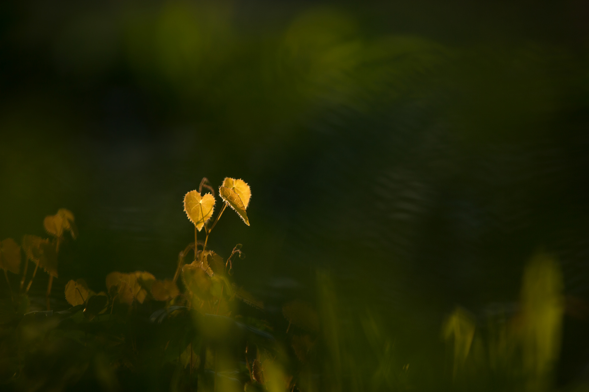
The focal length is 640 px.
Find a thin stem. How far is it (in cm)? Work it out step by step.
Position in the image: (181, 260)
Opposite edges: (173, 282), (189, 243)
Size in pixels = √((189 - 173)² + (282 - 243)²) = 42 px
True size ≈ 3.3 cm
Depth = focal length · true size / size in pixels = 640 · 3.3 / 42 = 50.3 cm
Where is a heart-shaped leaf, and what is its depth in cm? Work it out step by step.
Position in the image: (233, 202)
Opposite edges: (221, 186), (249, 224)
Size in pixels = √((249 - 221)² + (224 - 186)²) = 47 px
True size ≈ 3.3 cm
Depth = focal length · true size / size in pixels = 640 · 3.3 / 47 = 44.9 cm
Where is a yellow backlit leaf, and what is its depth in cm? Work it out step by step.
Position in the image: (198, 208)
Opposite edges: (195, 190), (200, 229)
Size in pixels = √((200 - 195)² + (229 - 190)²) = 39 px
True size ≈ 2.9 cm
Depth = focal length · true size / size in pixels = 640 · 2.9 / 39 = 47.6 cm
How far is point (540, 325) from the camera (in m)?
0.464
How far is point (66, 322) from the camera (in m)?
0.439
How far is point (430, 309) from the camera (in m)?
0.753
